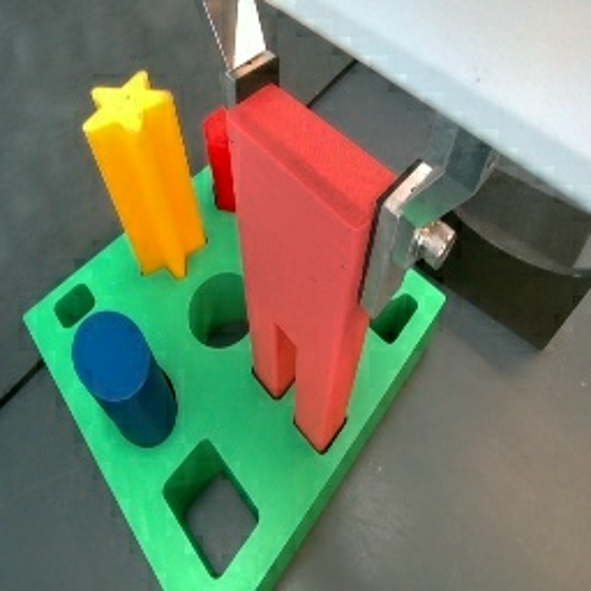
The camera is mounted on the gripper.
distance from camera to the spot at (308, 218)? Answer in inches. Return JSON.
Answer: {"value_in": 5.1}
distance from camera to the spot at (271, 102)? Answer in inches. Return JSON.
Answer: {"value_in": 5.7}
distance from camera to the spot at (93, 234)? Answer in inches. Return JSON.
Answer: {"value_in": 13.3}
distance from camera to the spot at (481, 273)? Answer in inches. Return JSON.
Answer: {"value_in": 12.0}
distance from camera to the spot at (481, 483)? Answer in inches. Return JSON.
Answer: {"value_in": 10.0}
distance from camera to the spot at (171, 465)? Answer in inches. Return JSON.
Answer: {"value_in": 8.6}
